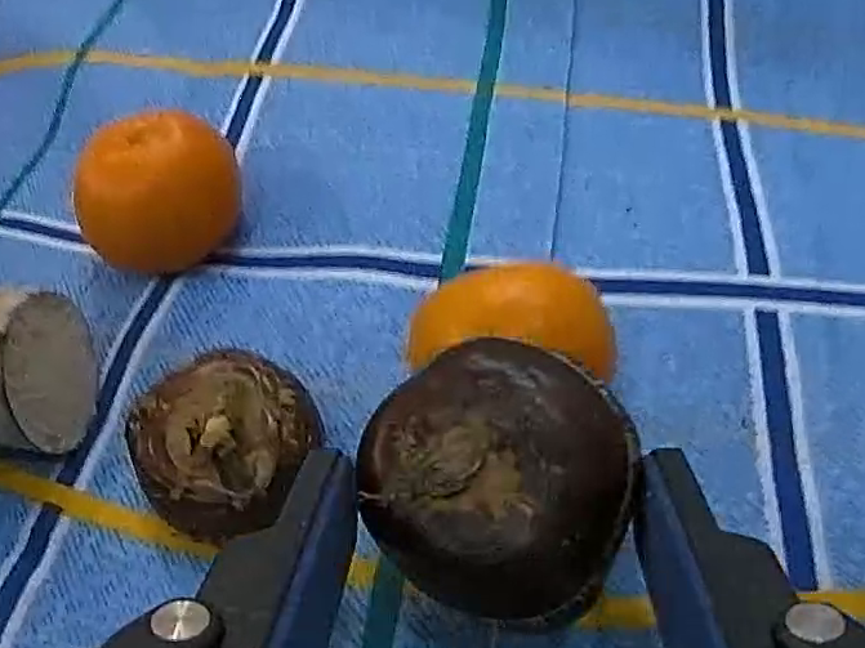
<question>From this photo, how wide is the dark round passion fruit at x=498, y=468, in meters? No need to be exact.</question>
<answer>Approx. 0.04 meters.</answer>
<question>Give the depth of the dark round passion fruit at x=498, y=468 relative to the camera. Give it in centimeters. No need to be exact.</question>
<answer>Approx. 11 centimeters.</answer>
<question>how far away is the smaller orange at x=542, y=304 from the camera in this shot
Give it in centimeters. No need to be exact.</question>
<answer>Approx. 14 centimeters.</answer>
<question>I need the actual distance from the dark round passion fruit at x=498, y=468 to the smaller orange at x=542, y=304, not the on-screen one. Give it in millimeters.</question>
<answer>Approx. 41 millimeters.</answer>
